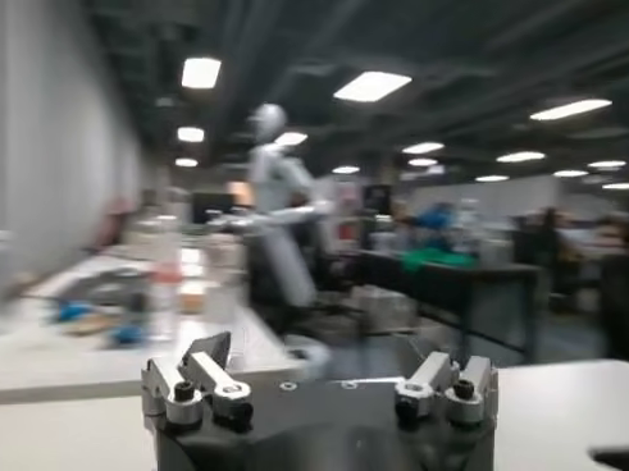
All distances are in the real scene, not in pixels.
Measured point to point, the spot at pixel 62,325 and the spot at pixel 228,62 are 5.79 m apart.
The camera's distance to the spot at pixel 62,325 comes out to 0.82 m.
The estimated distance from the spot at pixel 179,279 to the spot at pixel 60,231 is 3.70 m.
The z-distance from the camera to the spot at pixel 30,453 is 0.39 m.
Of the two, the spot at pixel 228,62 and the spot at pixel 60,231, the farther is the spot at pixel 228,62.
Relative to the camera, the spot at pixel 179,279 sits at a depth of 0.78 m.
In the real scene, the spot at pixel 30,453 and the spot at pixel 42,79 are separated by 3.88 m, point to point.
